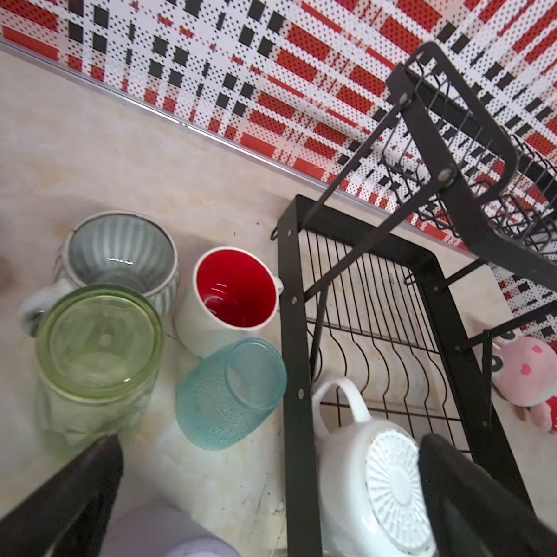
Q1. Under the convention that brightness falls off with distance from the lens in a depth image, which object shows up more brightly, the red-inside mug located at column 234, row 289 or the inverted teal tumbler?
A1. the inverted teal tumbler

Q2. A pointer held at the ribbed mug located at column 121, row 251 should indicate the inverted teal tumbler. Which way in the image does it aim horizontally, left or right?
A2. right

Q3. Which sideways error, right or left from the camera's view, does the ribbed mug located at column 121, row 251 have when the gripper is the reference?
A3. left

